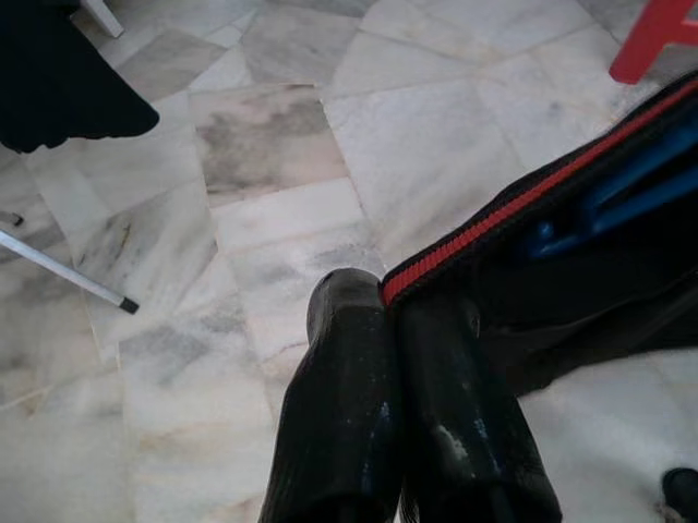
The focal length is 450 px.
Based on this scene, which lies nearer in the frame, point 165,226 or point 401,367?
point 401,367

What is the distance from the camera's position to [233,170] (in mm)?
974

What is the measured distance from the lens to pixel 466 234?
0.08 m

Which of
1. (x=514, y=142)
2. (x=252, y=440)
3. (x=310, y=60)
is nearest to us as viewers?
(x=252, y=440)

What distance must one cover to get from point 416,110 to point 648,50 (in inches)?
17.55

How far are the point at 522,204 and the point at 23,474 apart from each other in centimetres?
103.1

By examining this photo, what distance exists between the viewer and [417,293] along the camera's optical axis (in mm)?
74

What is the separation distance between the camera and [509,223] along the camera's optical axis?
81mm

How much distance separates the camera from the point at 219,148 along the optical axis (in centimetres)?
100.8

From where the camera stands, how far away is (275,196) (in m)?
0.93

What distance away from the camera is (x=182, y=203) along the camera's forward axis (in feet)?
3.15

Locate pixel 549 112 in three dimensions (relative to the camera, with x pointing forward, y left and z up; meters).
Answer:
(0.894, -0.398, 0.302)

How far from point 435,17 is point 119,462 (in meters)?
1.16

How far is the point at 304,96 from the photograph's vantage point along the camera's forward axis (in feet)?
3.38

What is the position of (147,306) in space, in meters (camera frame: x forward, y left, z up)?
(0.874, 0.410, -0.091)

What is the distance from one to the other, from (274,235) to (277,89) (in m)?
0.40

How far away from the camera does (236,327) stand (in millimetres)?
821

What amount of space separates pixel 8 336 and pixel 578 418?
1.08 metres

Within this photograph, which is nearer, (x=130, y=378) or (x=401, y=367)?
(x=401, y=367)

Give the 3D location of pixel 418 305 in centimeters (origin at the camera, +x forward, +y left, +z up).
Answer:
(7.2, -1.1, -0.7)

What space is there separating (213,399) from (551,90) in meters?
0.90

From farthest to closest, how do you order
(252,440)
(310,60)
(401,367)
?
(310,60) → (252,440) → (401,367)
